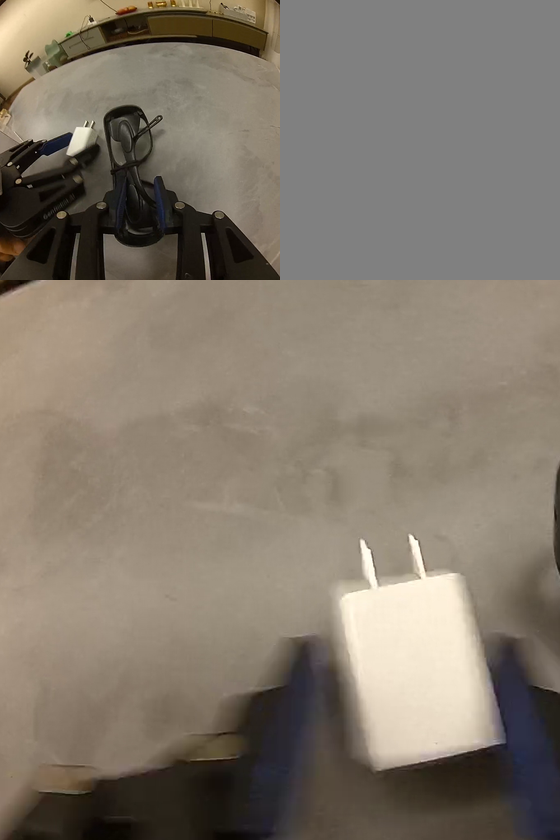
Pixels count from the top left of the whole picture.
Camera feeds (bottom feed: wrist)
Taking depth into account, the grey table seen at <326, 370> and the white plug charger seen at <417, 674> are 13.0 cm apart.
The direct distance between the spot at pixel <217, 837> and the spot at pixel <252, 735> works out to 2.2 cm.
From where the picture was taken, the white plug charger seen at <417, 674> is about 10.5 cm away.
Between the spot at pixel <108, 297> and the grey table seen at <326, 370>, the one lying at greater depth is the spot at pixel <108, 297>.
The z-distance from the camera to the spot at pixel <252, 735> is 8.8 cm.
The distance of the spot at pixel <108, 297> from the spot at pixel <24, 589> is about 18.9 cm.
